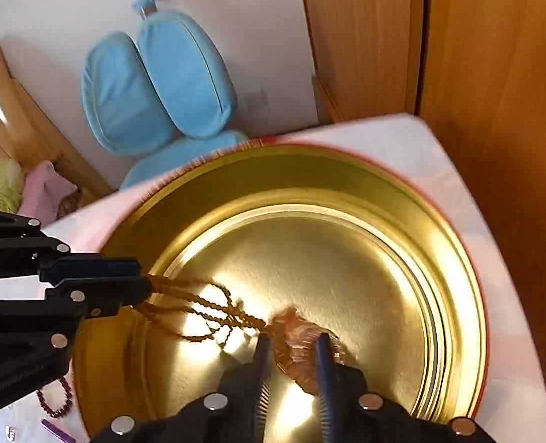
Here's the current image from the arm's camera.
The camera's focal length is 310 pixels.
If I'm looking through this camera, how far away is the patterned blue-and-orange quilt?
I can't find the patterned blue-and-orange quilt in this picture.
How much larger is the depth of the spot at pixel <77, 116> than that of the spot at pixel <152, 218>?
0.795 meters, approximately.
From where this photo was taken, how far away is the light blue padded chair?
0.745 meters from the camera.
